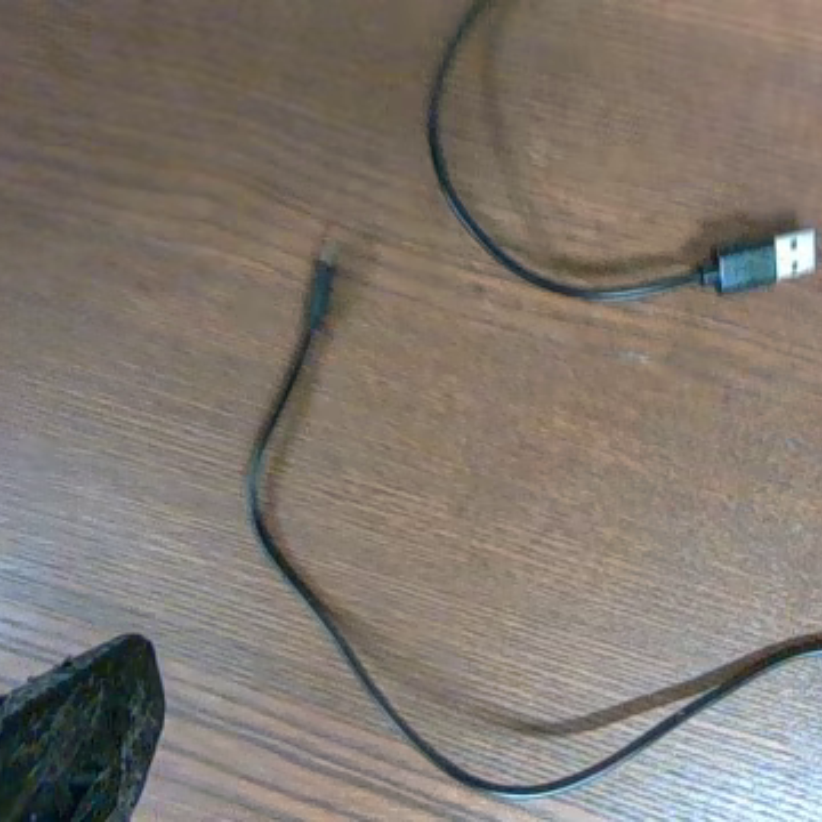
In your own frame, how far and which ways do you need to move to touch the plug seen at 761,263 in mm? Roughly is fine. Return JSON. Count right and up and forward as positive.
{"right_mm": 68, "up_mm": 21, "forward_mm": 141}
